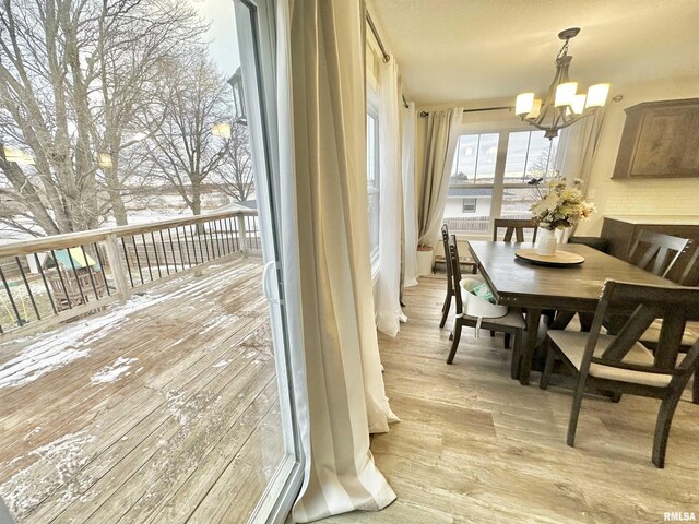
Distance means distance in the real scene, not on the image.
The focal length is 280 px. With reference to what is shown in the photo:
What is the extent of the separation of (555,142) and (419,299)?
115 inches

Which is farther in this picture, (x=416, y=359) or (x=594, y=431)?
(x=416, y=359)

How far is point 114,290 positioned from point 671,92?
5.43 m

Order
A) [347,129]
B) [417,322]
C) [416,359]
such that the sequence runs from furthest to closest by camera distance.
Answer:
[417,322] > [416,359] > [347,129]

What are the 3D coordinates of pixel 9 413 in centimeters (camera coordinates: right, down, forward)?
(-164, 73, 136)

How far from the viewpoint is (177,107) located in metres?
0.92

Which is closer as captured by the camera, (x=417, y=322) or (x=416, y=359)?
(x=416, y=359)

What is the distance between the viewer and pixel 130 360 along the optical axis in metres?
1.75

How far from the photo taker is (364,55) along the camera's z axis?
140cm

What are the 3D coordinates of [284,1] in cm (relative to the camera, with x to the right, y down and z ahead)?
(-17, -70, 76)

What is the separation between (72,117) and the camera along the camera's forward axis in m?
0.68

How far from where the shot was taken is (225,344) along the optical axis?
213 cm

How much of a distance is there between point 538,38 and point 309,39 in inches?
97.0

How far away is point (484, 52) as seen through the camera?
2508 mm

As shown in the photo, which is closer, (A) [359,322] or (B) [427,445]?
(A) [359,322]

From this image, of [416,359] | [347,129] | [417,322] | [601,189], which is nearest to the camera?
[347,129]

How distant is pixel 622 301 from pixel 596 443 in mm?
873

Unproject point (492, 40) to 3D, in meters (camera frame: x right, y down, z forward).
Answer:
(1.16, -1.80, 2.30)

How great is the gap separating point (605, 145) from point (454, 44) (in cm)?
271

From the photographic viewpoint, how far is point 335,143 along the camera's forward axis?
943mm

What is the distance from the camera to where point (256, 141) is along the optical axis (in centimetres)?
93

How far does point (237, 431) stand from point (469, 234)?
161 inches

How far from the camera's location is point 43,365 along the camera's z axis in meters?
1.24
